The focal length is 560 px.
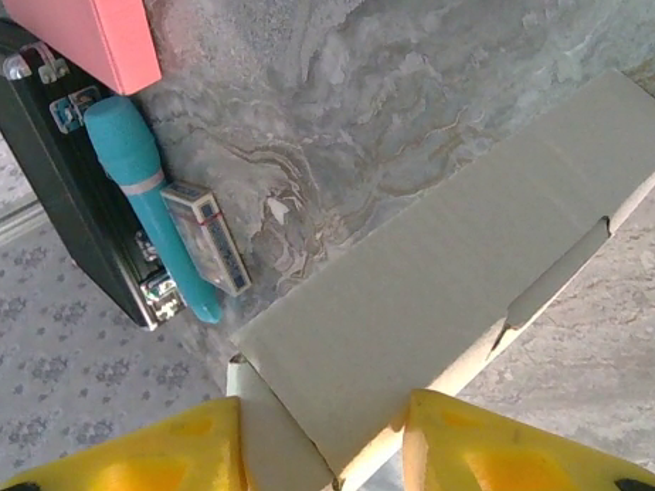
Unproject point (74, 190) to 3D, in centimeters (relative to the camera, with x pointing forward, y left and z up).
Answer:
(46.7, 21.6, 4.7)

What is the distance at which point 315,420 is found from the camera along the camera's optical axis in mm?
90

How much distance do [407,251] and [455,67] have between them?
0.10 metres

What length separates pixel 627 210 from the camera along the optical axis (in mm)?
132

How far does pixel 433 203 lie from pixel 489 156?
2.1cm

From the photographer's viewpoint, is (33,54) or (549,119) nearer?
(549,119)

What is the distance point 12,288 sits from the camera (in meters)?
0.84

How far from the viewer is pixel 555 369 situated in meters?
0.24

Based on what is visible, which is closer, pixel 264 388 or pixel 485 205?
pixel 264 388

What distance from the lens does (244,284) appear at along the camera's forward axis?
0.45 m

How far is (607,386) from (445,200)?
14.9cm

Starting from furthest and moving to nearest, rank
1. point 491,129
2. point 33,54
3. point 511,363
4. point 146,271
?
point 146,271
point 33,54
point 511,363
point 491,129

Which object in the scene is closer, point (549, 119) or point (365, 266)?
point (365, 266)

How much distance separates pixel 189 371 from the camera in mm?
838

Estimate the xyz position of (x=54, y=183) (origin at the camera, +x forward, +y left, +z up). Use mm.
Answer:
(494, 247, 56)

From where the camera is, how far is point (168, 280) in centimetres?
55.9

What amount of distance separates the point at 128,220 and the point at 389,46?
1.211 ft

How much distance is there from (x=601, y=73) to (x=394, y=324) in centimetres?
10.3

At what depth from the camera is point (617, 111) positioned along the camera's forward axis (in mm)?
140

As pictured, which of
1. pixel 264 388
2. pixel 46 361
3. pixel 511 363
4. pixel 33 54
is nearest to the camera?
pixel 264 388

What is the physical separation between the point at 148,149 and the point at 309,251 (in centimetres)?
16.8

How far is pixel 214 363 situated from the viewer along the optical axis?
0.73 metres

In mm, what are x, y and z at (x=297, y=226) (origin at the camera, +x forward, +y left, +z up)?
(341, 19, 12)
